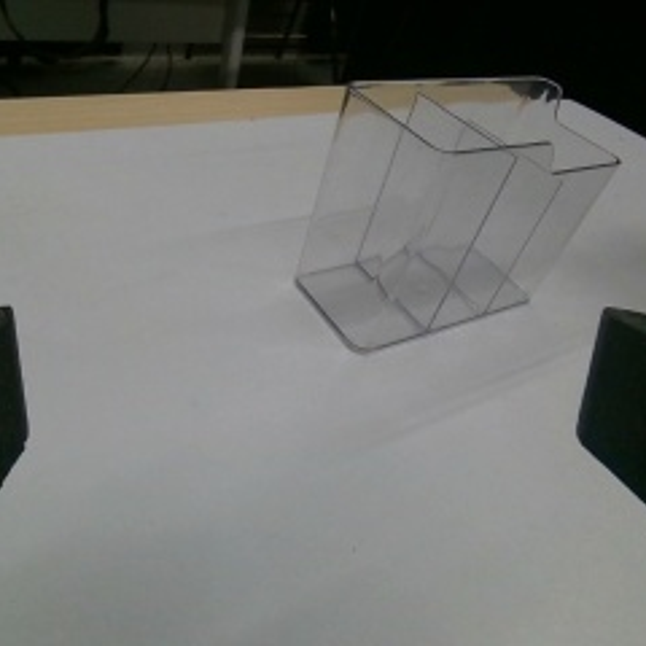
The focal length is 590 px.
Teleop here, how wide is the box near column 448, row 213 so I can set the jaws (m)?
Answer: The box near column 448, row 213: about 0.131 m.
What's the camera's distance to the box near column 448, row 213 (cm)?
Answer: Roughly 22.4 cm.
